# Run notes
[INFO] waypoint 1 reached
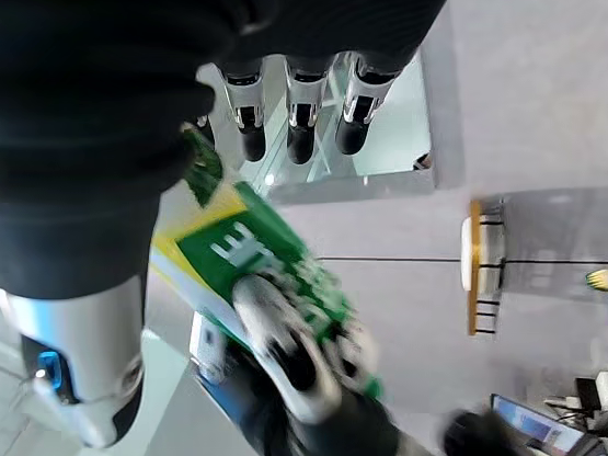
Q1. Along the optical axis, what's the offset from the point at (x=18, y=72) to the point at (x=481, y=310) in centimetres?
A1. 70.6 cm

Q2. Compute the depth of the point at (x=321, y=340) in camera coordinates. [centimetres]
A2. 17.1 cm

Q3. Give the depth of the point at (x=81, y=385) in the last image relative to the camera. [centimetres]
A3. 10.5 cm

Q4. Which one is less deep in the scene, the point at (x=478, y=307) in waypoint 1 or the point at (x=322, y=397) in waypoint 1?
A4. the point at (x=322, y=397) in waypoint 1

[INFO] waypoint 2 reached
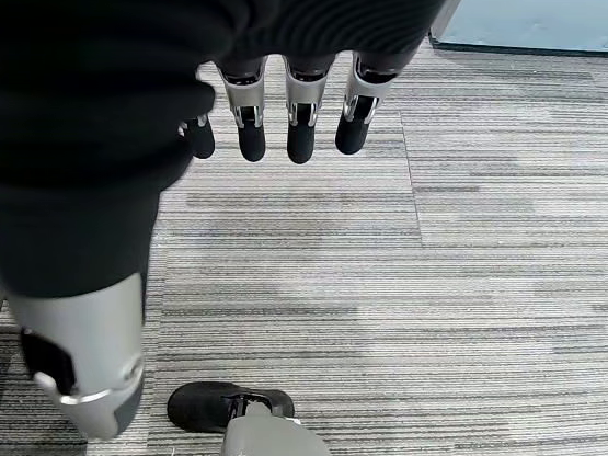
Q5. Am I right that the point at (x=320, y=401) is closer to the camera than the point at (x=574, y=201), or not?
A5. yes

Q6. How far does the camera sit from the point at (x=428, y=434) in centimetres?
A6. 55.0 cm

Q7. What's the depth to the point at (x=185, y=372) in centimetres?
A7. 53.5 cm

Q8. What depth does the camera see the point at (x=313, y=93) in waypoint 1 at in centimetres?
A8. 16.1 cm

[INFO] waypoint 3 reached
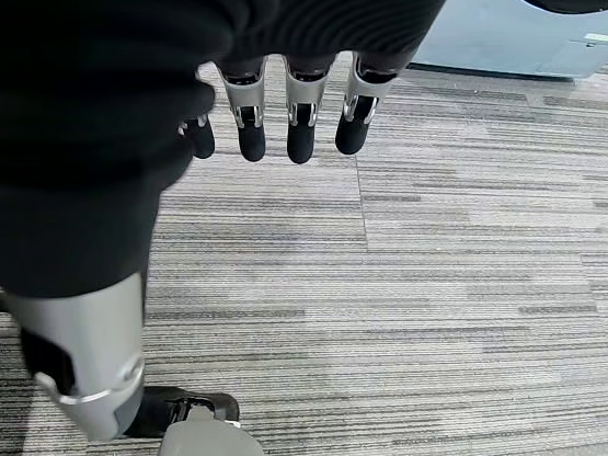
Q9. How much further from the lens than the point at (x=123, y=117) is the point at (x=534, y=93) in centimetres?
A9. 83.0 cm

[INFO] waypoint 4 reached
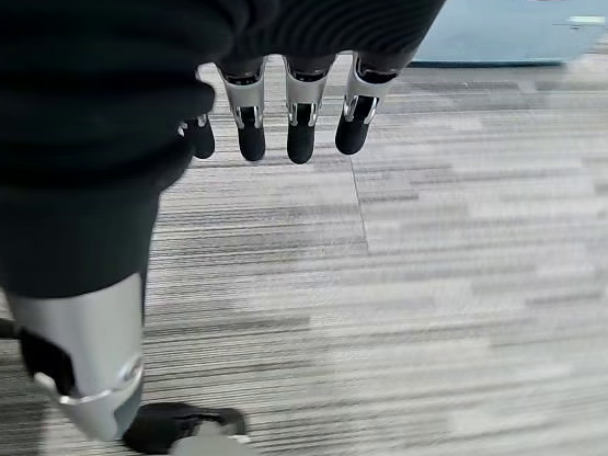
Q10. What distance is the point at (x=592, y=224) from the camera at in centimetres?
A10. 75.7 cm

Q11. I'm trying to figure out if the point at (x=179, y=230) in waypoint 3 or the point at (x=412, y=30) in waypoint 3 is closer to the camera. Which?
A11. the point at (x=412, y=30) in waypoint 3

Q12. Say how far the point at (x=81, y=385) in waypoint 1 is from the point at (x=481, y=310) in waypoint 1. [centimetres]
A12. 78.7 cm

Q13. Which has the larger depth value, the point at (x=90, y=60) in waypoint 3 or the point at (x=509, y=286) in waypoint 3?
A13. the point at (x=509, y=286) in waypoint 3

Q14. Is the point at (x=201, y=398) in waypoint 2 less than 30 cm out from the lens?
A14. no

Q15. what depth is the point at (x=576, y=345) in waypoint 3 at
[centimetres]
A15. 67.8 cm

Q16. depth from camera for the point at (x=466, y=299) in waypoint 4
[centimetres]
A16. 66.4 cm

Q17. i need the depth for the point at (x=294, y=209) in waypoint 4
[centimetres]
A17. 67.9 cm

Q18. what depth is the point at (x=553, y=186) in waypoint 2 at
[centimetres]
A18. 71.7 cm

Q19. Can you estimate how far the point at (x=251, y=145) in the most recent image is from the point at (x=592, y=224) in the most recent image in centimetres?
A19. 83.4 cm

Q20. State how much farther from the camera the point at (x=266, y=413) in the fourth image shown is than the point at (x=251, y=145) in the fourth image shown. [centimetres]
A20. 36.2 cm

